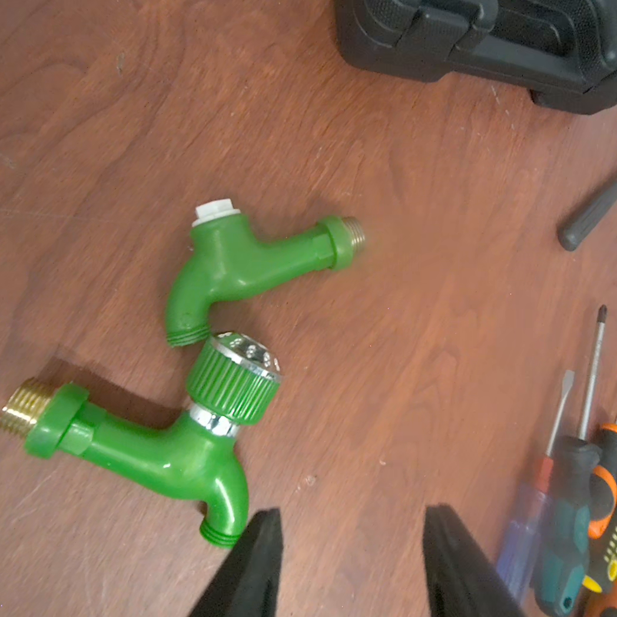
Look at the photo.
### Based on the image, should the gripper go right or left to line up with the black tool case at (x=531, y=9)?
right

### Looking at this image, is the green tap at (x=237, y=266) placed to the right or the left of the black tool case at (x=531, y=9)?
left

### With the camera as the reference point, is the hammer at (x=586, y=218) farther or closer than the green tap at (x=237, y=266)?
farther

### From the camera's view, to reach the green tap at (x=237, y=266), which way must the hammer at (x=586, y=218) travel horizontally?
left

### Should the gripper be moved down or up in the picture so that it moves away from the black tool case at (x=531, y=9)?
down

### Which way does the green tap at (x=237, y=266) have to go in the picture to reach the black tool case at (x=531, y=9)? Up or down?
up

